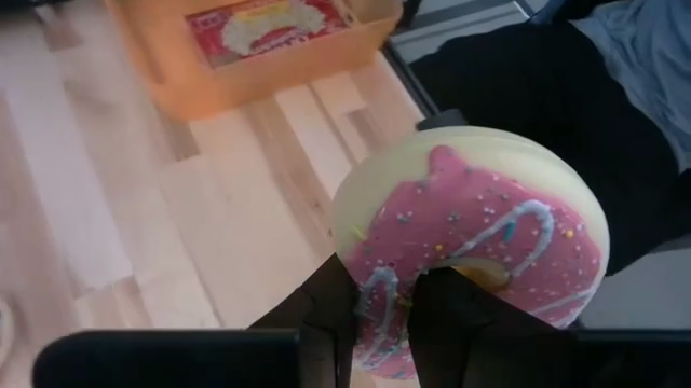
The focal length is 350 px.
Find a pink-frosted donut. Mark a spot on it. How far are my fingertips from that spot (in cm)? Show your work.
Where the fingertips would meet: at (380, 258), depth: about 11.0 cm
Pink-frosted donut: at (474, 216), depth: about 7.3 cm
Forward = object depth - fingertip depth = 7.3 - 11.0 = -3.7 cm
Right of the fingertips: about 1.6 cm
Down from the fingertips: about -1.5 cm
Distance = sqrt(forward^2 + right^2 + down^2) = sqrt((-3.7)^2 + 1.6^2 + (-1.5)^2) = 4.3 cm
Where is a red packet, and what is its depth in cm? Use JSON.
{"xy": [265, 26], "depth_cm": 37.6}
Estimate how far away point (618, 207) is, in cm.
63.5
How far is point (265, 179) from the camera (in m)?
0.333
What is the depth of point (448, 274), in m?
0.081
